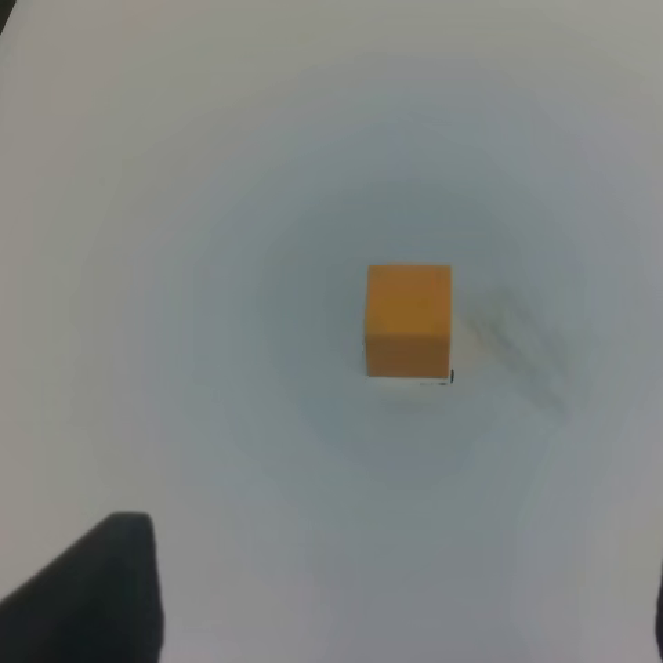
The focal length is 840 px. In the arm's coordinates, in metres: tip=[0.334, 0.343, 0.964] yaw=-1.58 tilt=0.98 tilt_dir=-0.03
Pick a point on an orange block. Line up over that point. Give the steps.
Orange block: pixel (409, 318)
Going straight down, the gripper lands: below the image
Gap right in the image ≈ 0.009 m
Gap up in the image ≈ 0.174 m
Image right, in the arm's axes = (cos(yaw), sin(yaw)) = (cos(-1.58), sin(-1.58)) = (-0.009, -1.000)
Image up, in the arm's axes = (-sin(yaw), cos(yaw)) = (1.000, -0.009)
Move = gap right × image right + gap up × image up = 0.009 × (-0.009, -1.000) + 0.174 × (1.000, -0.009) = (0.174, -0.011) m
Goal = tip + move = (0.334, 0.343) + (0.174, -0.011) = (0.508, 0.332) m
Distance to move = √(0.174² + (-0.011)²) = 0.174 m
Lined up to begin with (within 0.02 m)? 0.174 ≥ 0.02, so no
